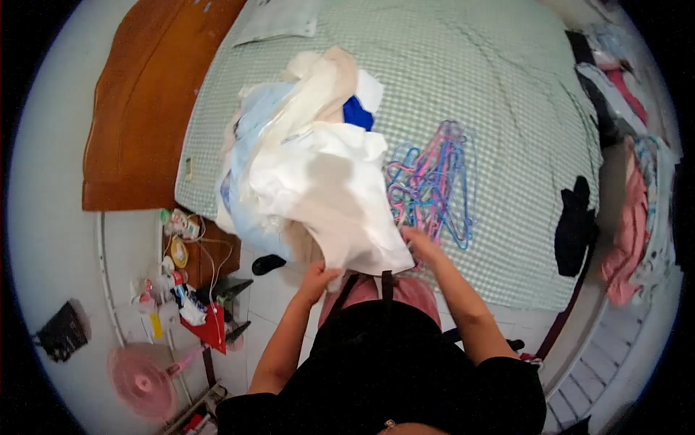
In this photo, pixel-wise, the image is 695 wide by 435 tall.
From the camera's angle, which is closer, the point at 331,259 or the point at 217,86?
the point at 331,259

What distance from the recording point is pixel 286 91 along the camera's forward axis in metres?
0.718

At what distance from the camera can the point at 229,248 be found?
1.190 metres

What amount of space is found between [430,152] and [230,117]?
0.849 m

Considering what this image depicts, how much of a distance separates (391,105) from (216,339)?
5.032 ft

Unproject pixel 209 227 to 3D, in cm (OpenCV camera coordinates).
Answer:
(-72.1, 6.5, 99.7)

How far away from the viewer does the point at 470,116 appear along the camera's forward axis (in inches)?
26.69

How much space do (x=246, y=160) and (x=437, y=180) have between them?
66.9 centimetres

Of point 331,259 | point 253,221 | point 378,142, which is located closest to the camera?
point 331,259

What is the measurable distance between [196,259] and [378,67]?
129.7 cm

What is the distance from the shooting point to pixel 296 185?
71.3 cm

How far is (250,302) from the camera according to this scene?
1.451 meters

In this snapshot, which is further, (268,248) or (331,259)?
(268,248)

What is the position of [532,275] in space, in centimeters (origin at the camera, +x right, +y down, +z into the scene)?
(76.2, 24.9, 66.3)

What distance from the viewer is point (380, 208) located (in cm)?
74.7

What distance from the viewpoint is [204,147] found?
855mm

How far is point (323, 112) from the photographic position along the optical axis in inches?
26.16

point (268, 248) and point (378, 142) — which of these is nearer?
point (378, 142)

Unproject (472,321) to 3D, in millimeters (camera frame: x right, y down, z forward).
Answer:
(235, 204, 343)

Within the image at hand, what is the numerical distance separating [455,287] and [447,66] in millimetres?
801

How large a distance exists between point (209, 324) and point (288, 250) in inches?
32.03

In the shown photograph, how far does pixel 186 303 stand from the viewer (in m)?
0.977

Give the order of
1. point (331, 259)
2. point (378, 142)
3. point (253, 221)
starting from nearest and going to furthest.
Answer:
point (331, 259), point (378, 142), point (253, 221)
